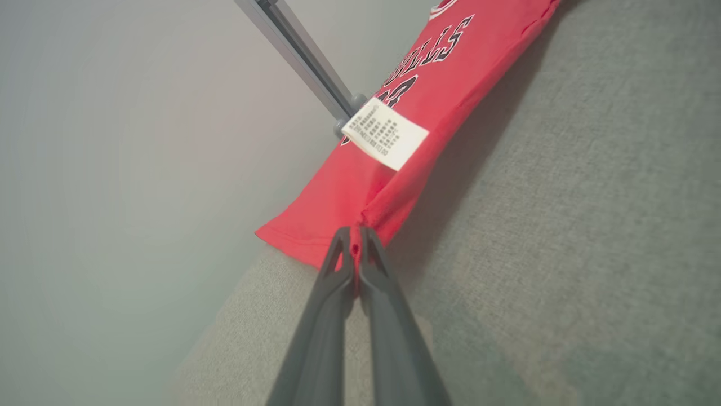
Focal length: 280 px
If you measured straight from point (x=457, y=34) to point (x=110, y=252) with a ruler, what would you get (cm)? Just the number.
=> 54.5
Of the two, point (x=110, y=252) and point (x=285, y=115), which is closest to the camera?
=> point (x=110, y=252)
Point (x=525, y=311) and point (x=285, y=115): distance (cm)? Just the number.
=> 50.3
